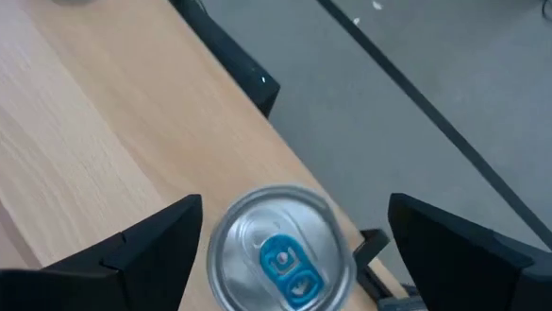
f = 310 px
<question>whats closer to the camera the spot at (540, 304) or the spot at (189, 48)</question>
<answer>the spot at (540, 304)</answer>
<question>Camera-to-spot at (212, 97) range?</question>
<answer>0.268m</answer>
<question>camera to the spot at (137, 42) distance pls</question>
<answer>0.270m</answer>
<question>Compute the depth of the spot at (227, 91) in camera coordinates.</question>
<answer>0.272m</answer>
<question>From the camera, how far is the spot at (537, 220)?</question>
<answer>1.431m</answer>
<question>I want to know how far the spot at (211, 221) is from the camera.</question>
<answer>0.239m</answer>
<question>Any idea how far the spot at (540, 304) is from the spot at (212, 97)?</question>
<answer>0.248m</answer>
